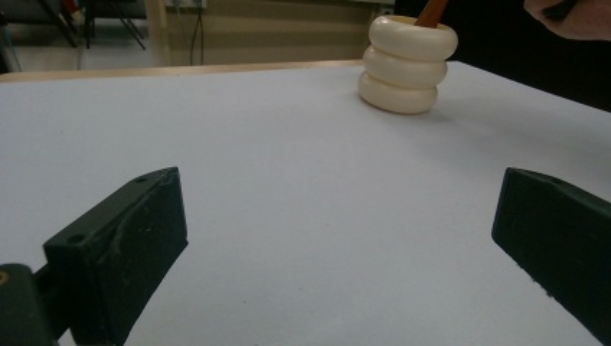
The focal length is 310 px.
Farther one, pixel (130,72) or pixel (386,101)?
pixel (130,72)
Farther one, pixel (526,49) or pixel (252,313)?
pixel (526,49)
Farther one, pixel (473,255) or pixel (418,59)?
pixel (418,59)
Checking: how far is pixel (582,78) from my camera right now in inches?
24.0
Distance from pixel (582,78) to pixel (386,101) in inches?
20.2
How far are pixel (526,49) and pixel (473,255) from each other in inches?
27.4
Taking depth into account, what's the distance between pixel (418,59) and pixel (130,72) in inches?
15.0
